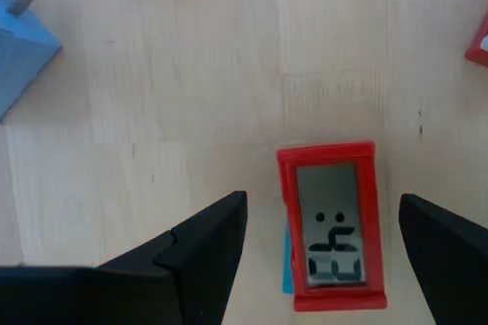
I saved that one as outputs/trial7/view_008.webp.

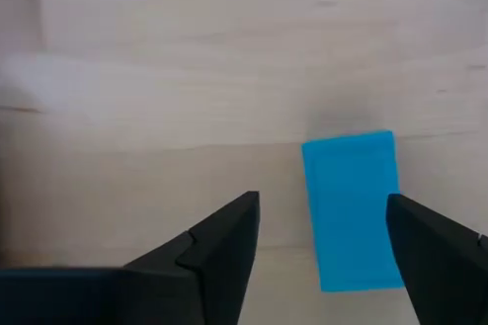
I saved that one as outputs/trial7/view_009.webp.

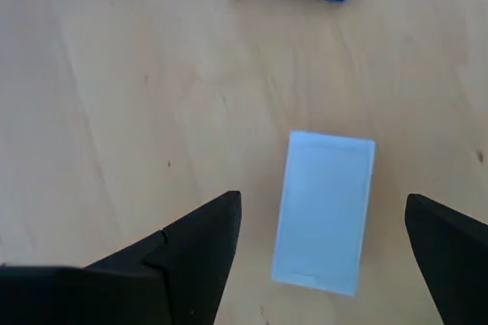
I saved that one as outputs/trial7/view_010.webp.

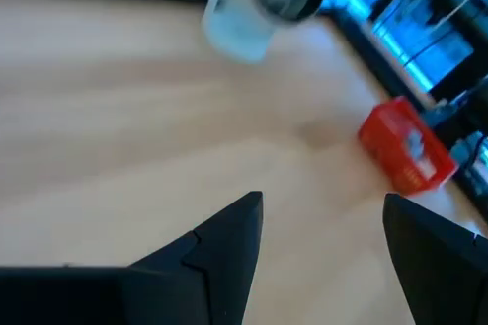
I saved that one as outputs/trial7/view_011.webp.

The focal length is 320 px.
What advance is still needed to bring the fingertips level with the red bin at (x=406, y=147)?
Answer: approx. 35.3 cm
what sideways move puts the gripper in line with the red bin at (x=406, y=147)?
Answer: 15.8 cm to the right
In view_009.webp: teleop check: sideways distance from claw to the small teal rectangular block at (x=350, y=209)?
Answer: 1.2 cm to the right
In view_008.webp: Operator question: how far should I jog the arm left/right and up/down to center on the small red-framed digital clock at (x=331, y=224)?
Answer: 0.4 cm to the right, 1.1 cm down
